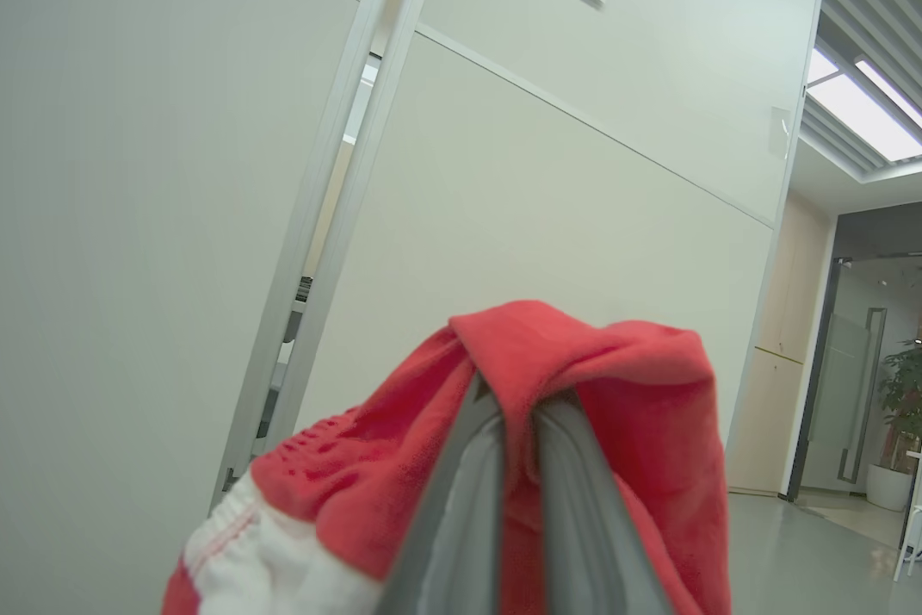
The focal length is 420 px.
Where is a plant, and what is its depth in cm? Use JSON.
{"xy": [905, 389], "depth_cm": 366.0}
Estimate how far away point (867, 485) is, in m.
3.795
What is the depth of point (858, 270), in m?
3.655
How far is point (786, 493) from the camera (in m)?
3.384
